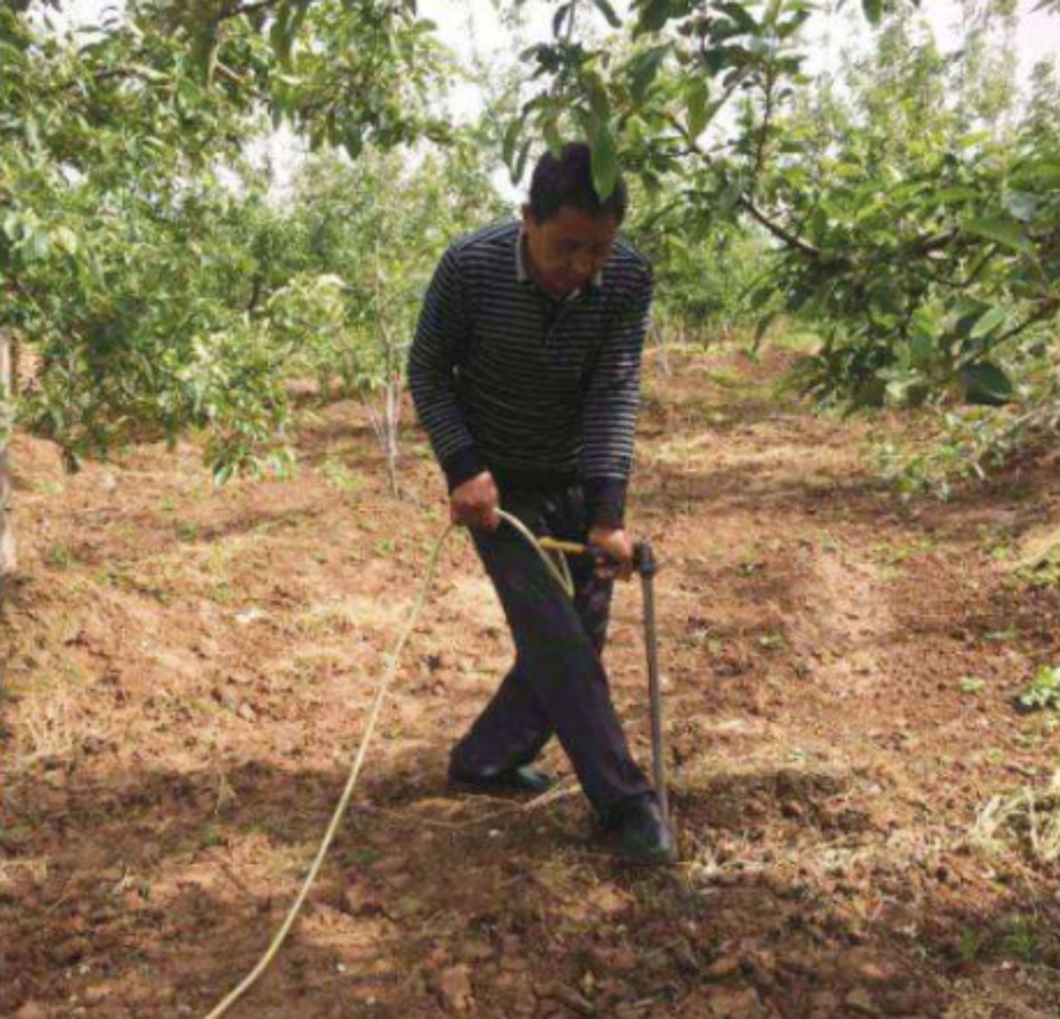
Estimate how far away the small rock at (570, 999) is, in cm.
210.9
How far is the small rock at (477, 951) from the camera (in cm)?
227.3
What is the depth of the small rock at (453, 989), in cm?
212.1
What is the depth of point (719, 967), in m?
2.168
